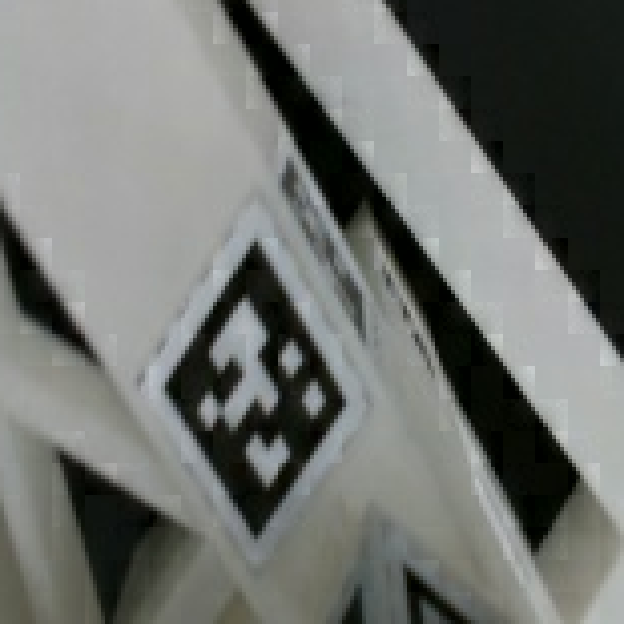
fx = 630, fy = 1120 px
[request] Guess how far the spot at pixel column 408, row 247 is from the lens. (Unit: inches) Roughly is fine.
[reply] The spot at pixel column 408, row 247 sits about 8 inches away.
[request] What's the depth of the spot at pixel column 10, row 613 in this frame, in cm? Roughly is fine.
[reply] Depth: 12 centimeters.
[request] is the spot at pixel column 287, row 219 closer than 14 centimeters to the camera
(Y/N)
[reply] Y
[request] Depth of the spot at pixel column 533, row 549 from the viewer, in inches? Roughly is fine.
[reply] Its depth is about 8 inches.
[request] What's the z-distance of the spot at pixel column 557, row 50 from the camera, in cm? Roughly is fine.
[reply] I'd say 18 centimeters.
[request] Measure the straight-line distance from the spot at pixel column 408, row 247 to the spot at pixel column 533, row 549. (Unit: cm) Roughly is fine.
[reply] Estimated: 8 centimeters.
